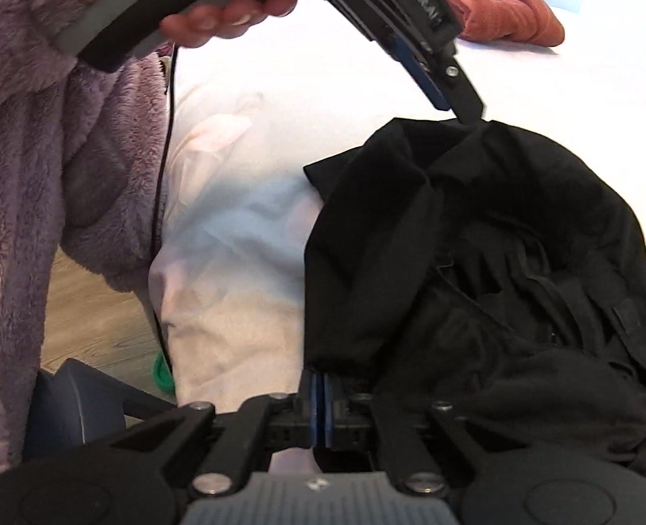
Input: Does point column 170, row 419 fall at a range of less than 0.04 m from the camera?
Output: No
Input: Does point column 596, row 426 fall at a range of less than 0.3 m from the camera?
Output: Yes
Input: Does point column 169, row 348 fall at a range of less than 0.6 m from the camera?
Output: Yes
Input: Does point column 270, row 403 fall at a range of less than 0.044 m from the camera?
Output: No
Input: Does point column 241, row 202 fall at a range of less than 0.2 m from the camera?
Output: No
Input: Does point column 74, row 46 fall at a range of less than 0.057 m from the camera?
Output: No
